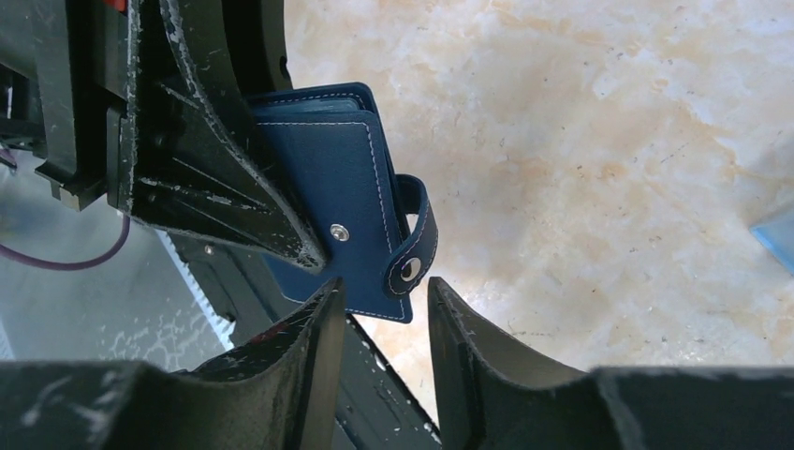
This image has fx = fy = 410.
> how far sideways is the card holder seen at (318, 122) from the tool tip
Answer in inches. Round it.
1 in left
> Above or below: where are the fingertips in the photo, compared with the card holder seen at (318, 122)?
below
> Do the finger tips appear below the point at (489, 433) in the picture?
no
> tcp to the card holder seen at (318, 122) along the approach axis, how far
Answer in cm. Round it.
3 cm
